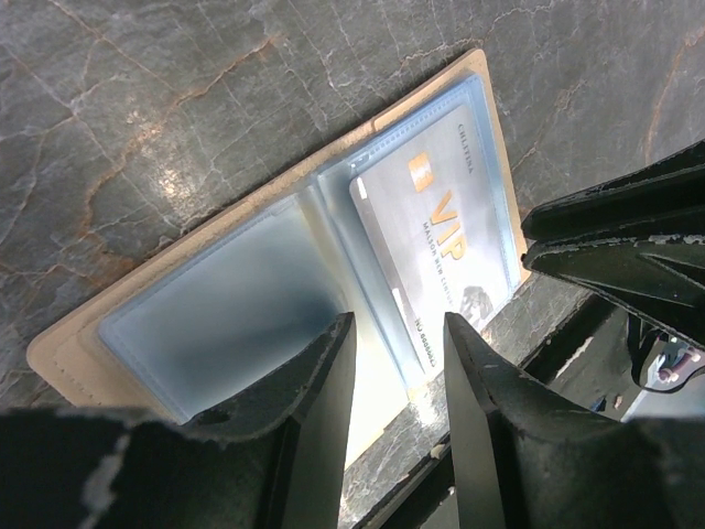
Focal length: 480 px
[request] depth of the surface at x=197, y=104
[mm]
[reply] Depth: 116 mm.
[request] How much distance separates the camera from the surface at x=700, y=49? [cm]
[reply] Around 28.9 cm.
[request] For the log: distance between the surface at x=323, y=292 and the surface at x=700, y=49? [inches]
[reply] Straight line: 12.4 in.
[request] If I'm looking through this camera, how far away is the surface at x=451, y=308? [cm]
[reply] It's about 18.1 cm away.
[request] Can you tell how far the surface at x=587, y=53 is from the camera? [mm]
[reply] Close to 210 mm.
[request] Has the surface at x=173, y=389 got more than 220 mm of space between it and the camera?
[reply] no
